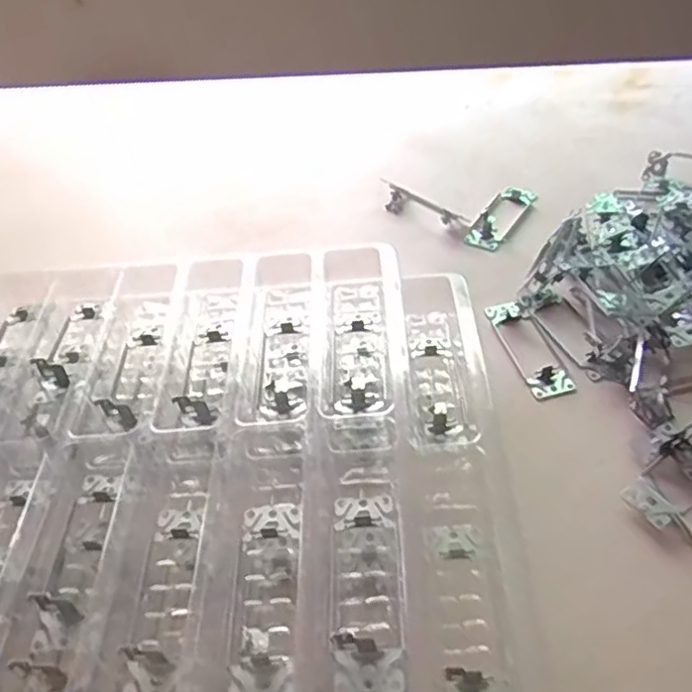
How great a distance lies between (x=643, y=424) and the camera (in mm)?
454

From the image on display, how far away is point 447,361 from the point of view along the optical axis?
1.587ft

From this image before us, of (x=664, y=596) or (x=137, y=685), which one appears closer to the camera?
(x=137, y=685)

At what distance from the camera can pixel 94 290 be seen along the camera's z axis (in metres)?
0.51

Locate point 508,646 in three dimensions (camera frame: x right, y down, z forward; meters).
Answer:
(0.088, 0.163, 0.356)

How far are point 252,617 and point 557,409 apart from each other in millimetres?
267

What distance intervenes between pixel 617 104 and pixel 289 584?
2.317 feet

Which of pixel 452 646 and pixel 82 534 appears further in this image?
pixel 82 534

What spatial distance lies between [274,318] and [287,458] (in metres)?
0.13

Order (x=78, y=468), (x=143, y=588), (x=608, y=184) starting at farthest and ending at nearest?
(x=608, y=184) > (x=78, y=468) > (x=143, y=588)

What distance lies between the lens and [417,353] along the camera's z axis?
491 mm

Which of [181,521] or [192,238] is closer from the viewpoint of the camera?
[181,521]

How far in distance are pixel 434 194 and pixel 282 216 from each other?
6.34 inches

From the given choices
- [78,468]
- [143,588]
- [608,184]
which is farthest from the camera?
[608,184]

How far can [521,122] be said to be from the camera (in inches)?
30.90

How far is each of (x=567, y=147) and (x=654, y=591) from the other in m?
0.50

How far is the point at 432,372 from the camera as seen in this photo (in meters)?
0.48

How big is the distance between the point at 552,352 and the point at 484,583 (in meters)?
0.22

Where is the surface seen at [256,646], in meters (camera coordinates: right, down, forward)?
(-0.043, 0.144, 0.315)

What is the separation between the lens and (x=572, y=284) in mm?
561

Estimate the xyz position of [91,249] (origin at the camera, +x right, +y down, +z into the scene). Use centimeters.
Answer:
(-27.9, -10.6, 72.1)

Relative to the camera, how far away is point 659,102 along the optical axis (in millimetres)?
770

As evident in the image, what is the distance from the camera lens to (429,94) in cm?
83.9
